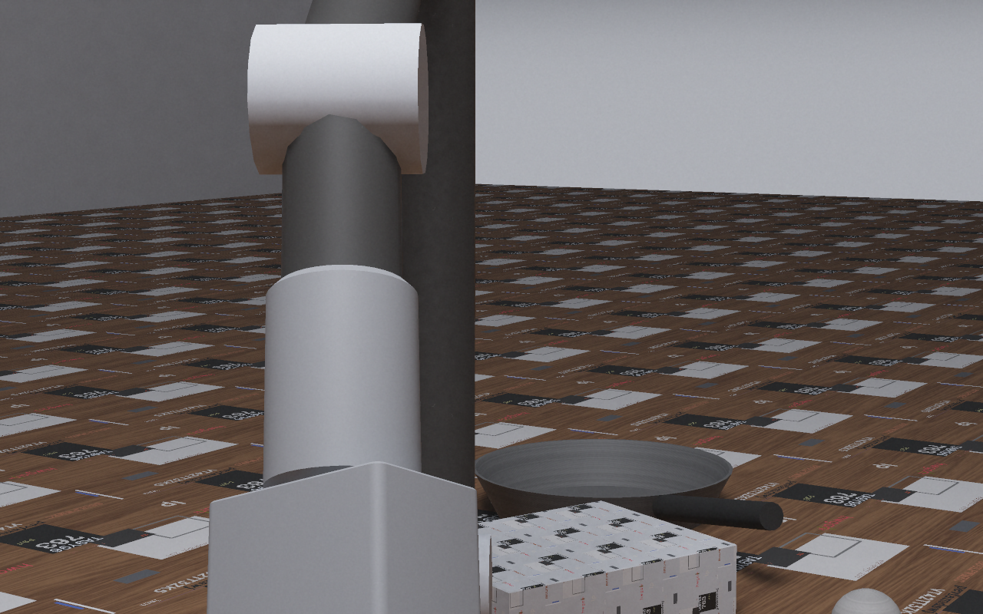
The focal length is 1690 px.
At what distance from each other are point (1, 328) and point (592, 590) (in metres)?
1.843

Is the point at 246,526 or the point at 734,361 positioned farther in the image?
the point at 734,361

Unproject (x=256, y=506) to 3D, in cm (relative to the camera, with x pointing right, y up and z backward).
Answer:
(-7.2, -6.1, -52.0)

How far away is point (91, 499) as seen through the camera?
1.637 m

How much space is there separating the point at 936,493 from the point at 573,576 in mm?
599

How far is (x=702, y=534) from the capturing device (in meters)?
1.274

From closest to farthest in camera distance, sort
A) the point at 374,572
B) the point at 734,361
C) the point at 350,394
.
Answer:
the point at 374,572, the point at 350,394, the point at 734,361

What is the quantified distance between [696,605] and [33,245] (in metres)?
3.268

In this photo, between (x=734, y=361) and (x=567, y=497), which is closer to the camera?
(x=567, y=497)

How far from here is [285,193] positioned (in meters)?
0.561

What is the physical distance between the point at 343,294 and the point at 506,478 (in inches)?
43.54

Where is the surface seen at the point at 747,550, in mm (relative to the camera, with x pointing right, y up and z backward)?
(218, -208, -1445)

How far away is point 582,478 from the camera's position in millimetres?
1665

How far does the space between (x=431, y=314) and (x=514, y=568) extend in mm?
374

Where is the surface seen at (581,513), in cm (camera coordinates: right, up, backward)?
(7.1, -16.3, -134.0)

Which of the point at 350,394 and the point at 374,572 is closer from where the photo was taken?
the point at 374,572

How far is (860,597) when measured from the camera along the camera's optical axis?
1.157 metres

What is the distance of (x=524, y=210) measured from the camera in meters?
5.233

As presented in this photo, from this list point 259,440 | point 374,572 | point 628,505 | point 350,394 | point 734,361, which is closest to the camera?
point 374,572

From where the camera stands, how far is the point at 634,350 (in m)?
2.518

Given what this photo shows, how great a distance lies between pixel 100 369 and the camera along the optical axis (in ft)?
7.802

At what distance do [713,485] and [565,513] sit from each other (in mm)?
207

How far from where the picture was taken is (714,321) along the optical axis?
9.242 ft
